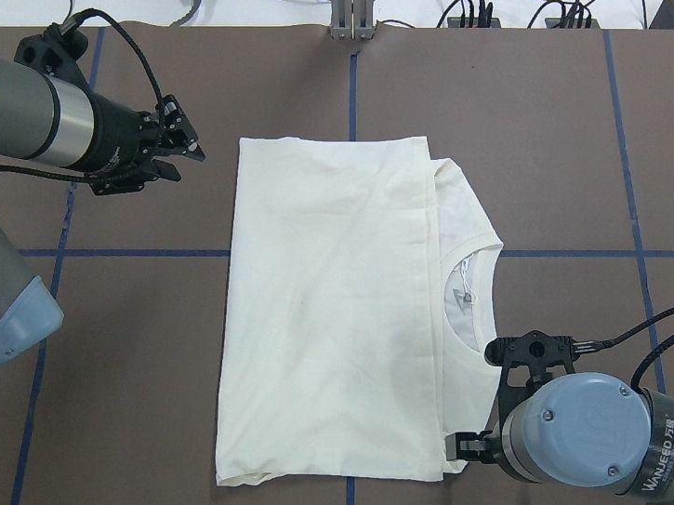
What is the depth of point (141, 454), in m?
0.798
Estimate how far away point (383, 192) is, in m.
0.910
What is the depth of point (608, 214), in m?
0.927
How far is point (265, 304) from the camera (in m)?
0.852
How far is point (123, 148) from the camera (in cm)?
61.5
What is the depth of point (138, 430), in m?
0.809
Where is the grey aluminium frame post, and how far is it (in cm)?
(351, 18), 99.4 cm
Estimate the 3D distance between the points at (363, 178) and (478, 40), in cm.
32.6
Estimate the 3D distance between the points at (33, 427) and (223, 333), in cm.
26.0
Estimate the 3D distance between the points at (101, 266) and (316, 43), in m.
0.482
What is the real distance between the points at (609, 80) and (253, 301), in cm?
65.5
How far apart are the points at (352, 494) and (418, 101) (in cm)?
59.1
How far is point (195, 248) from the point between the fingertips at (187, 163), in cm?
16.2
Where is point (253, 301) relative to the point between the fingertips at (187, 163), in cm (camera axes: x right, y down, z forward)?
6.1, 15.8, 9.5
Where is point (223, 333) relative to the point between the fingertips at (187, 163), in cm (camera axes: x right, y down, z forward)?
2.2, 20.0, 9.0
